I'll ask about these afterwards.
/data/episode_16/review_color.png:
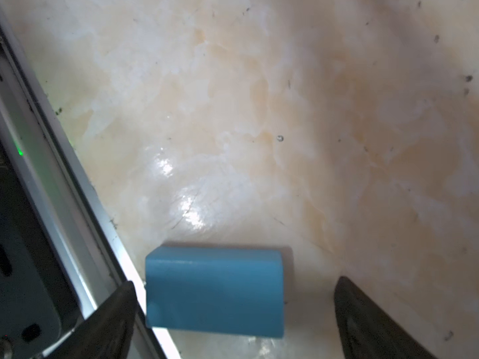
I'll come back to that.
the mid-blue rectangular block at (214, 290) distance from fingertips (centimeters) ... 0.9
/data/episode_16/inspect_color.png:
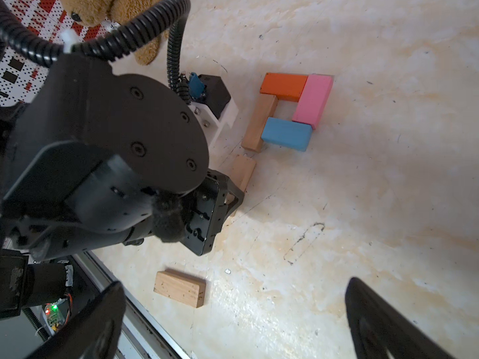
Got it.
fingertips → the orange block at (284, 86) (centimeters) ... 26.3
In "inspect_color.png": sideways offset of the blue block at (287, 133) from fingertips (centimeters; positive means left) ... -6.9
